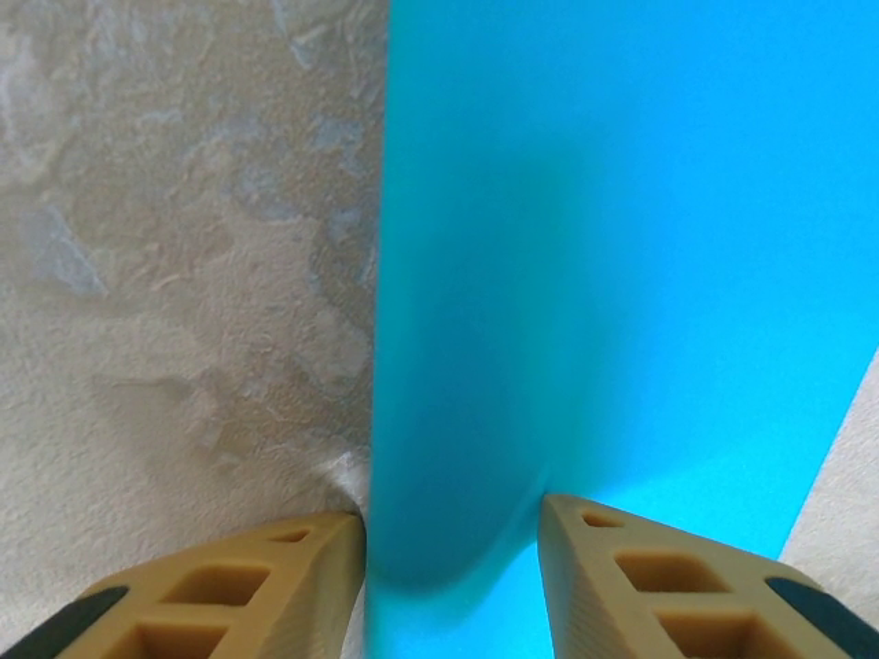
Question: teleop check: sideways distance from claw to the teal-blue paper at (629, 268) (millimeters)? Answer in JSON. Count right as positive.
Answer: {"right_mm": 26}

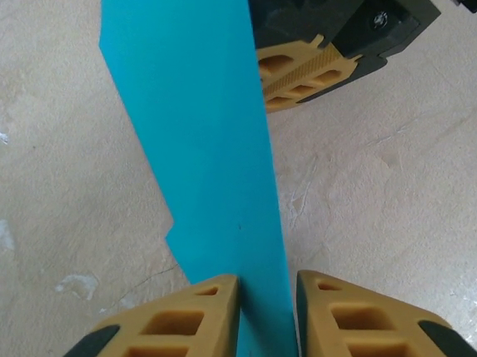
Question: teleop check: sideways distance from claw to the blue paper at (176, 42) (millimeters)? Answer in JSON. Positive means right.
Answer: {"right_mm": -26}

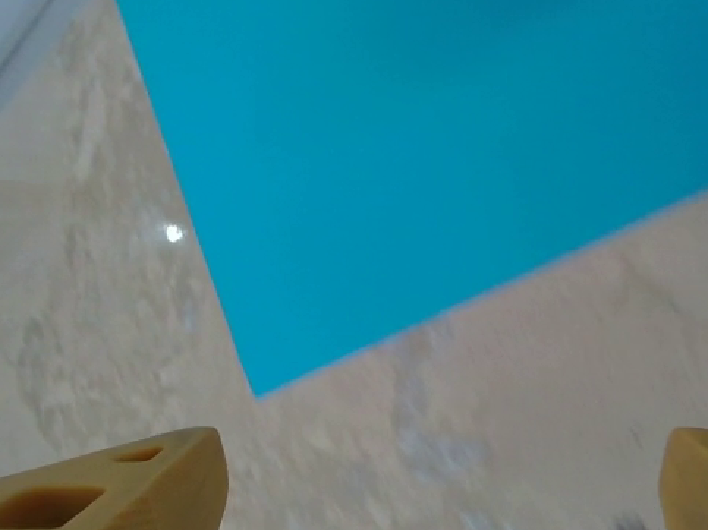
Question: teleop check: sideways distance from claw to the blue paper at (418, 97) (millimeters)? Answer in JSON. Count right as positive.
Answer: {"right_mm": -8}

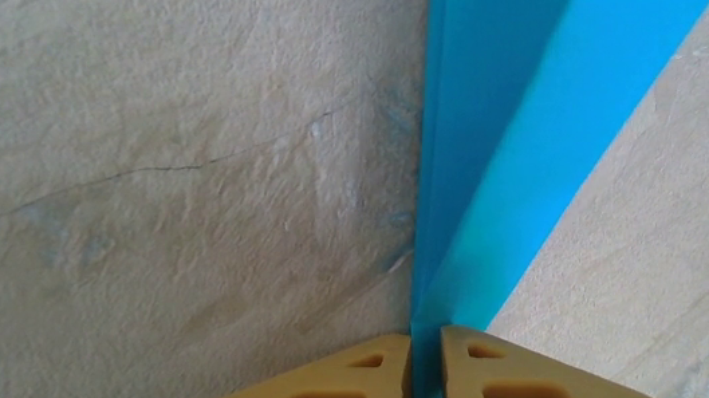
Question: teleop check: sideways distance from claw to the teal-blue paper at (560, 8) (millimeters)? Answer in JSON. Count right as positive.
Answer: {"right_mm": 17}

